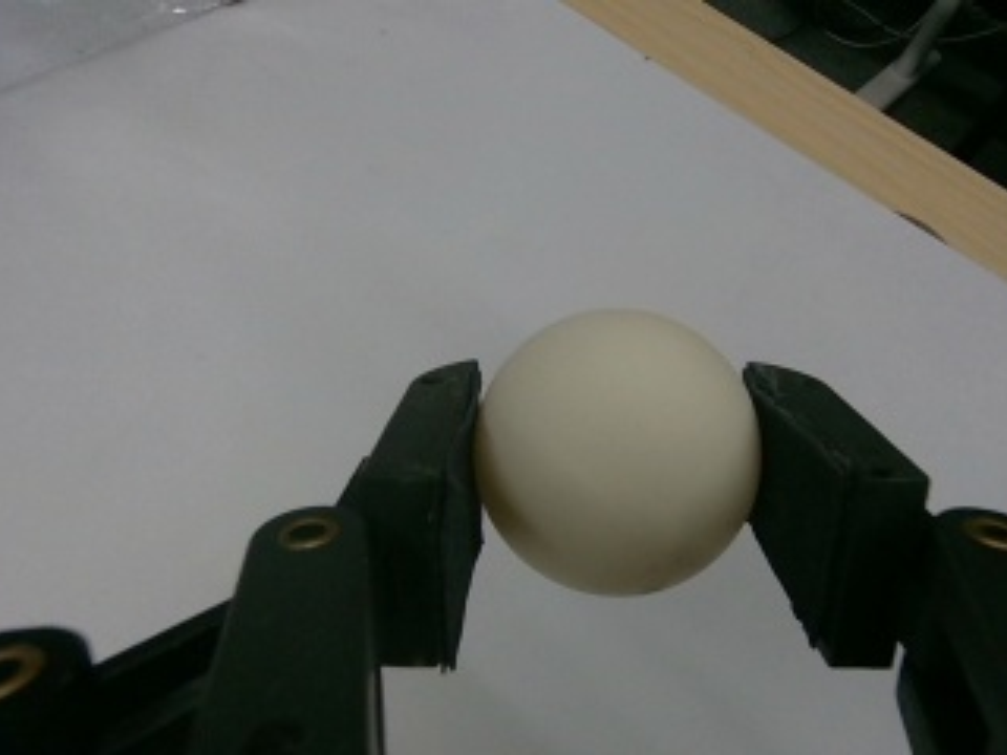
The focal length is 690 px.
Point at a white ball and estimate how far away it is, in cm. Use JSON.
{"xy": [618, 435], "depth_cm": 8.0}
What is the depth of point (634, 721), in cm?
17.3
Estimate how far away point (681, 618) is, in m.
0.19
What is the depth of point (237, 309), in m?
0.22
